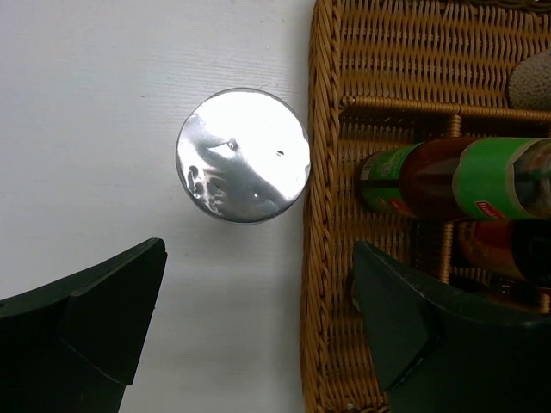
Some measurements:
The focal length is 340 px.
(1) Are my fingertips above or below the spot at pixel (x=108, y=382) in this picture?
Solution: above
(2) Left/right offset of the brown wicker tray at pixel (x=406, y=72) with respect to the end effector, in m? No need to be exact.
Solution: 0.12 to the right
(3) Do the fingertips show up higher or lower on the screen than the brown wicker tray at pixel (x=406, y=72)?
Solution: lower
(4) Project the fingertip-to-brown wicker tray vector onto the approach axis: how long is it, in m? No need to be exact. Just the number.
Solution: 0.20
